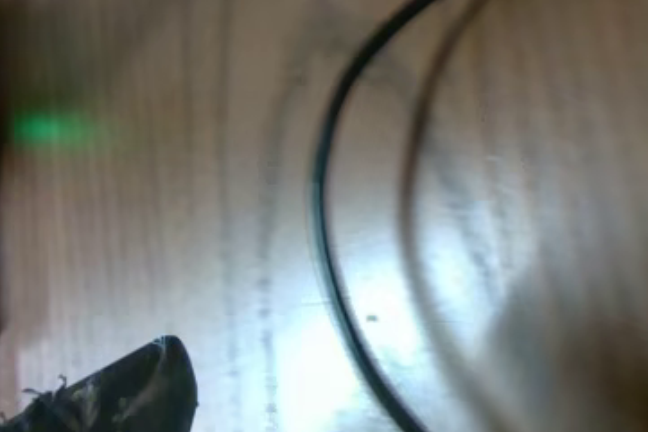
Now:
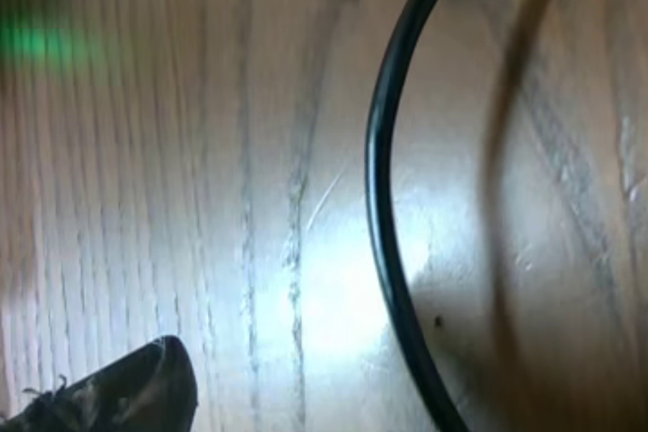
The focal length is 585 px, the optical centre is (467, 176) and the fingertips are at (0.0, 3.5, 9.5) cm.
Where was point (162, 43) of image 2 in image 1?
[156, 123]
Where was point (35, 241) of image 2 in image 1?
[48, 290]
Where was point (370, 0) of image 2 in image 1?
[314, 84]
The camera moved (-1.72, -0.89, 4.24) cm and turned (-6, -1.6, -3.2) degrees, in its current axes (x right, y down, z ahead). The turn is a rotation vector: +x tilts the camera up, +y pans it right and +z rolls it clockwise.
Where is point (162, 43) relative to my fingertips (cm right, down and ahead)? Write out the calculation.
Match in image 1: (156, 123)
Lens distortion: small
With the camera's turn undone = (156, 123) rotated by (6, 1.6, 3.2) degrees = (177, 45)
Disparity in x = 177 - 162 = 15 px
Pixels from centre = 177 - 467 = -290 px
Depth = (focal length * move right - pixels from centre * move ahead) / disparity = (585 * (-1.72) - (-290) * 4.24) / 15 = (-1006.2 - (-1229.6)) / 15 = 223.4 / 15 = 14.9 cm
Right of the camera = (x - centre x) * depth / focal length = (162 - 467) * 14.9 / 585 = -7.8 cm
Down from the camera = (y - centre y) * depth / focal length = (43 - 176) * 14.9 / 585 = -3.4 cm
Offset = (right, down, depth) - fingertips = (-7.8, -3.4, 14.9) - (0.0, 3.5, 9.5) = (-7.8, -6.9, 5.4) cm
If I closed now, would that point be between the fingertips? no
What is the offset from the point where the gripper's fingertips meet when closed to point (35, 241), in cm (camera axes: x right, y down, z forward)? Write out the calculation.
Match in image 1: (48, 290)
Lens distortion: small
With the camera's turn undone = (48, 290) rotated by (6, 1.6, 3.2) degrees = (73, 204)
Disparity in x = 73 - 35 = 38 px
Pixels from centre = 73 - 467 = -394 px
Depth = (focal length * move right - pixels from centre * move ahead) / disparity = (585 * (-1.72) - (-394) * 4.24) / 38 = (-1006.2 - (-1670.56)) / 38 = 664.36 / 38 = 17.5 cm
Right of the camera ~ -13.1 cm
Down from the camera ~ 2.0 cm
Offset = (right, down, depth) - fingertips = (-13.1, 2.0, 17.5) - (0.0, 3.5, 9.5) = (-13.1, -1.5, 8.0) cm
If I closed now, would that point be between the fingertips? no
